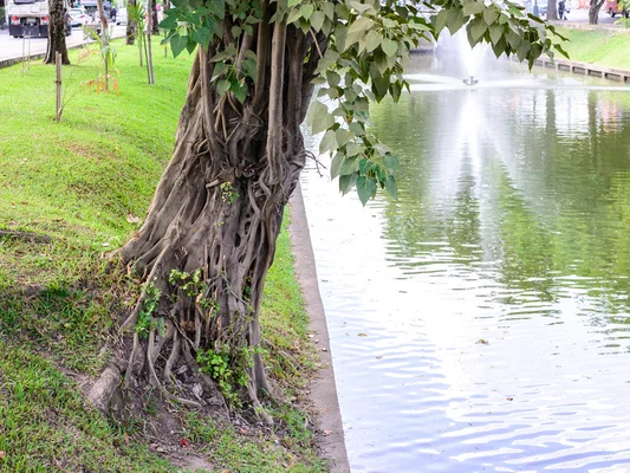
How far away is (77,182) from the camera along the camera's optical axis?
31.9 feet

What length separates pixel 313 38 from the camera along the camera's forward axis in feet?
17.6

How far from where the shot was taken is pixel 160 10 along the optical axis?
44809mm

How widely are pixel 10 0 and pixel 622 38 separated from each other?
81.5 ft

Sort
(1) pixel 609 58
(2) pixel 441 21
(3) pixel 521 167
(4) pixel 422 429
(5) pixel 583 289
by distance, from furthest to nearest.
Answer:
1. (1) pixel 609 58
2. (3) pixel 521 167
3. (5) pixel 583 289
4. (4) pixel 422 429
5. (2) pixel 441 21

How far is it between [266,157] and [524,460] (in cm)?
262

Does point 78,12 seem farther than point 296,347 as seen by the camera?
Yes

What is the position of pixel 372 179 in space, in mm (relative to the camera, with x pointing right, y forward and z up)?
(260, 4597, 257)

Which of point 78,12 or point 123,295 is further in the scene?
point 78,12

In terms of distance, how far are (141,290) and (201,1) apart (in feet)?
6.08

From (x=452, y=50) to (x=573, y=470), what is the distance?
1967 inches

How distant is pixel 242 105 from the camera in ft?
19.9

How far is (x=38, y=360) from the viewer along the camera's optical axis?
5.23 metres

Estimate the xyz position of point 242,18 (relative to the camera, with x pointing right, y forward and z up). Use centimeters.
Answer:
(-39, 557, 119)

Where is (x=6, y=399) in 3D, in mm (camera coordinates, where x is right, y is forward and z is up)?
(-1457, 4842, -767)

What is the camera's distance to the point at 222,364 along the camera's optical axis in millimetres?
6241

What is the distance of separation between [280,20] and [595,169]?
1304 cm

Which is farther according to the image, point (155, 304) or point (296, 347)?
point (296, 347)

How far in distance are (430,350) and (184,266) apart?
313 centimetres

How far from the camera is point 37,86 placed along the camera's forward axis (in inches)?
693

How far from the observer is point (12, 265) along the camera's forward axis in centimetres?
582

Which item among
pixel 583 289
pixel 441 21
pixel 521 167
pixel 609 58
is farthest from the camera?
pixel 609 58

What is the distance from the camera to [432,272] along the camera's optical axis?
11026 mm
